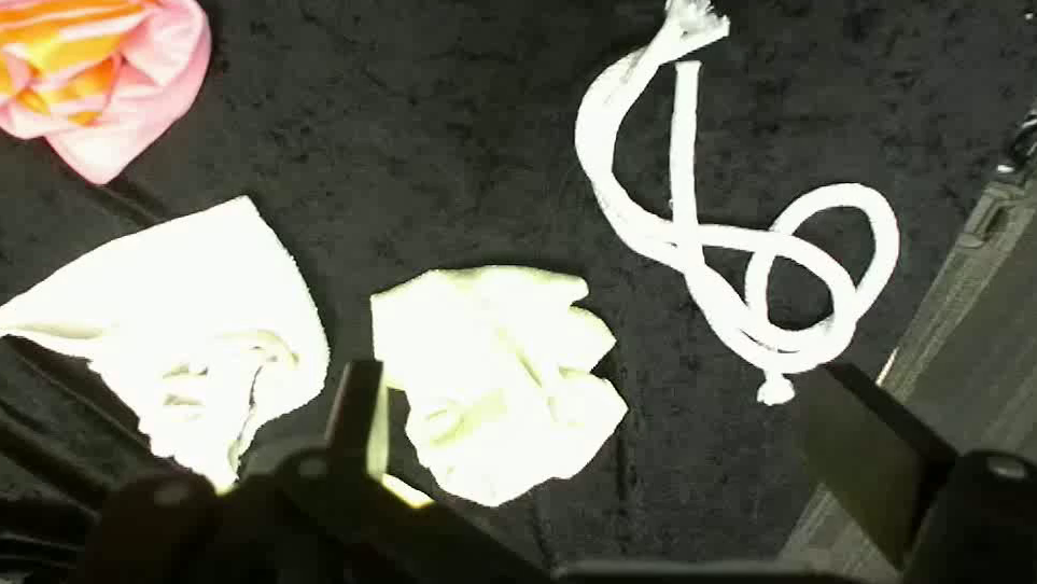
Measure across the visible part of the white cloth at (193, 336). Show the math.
Actual size ~ 16.0 cm
Endpoints: (99, 247), (278, 416)
Apparent size = sqrt((278 - 99)**2 + (416 - 247)**2) = 246 px
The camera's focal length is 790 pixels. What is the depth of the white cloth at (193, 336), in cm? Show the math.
Depth = focal length * actual size / apparent size = 790 * 16.0 / 246 = 51.4 cm
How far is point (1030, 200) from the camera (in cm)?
158.0
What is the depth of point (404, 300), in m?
0.535
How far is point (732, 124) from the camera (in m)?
0.497
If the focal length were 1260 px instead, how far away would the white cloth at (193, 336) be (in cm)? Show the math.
Depth = focal length * actual size / apparent size = 1260 * 16.0 / 246 = 82.0 cm
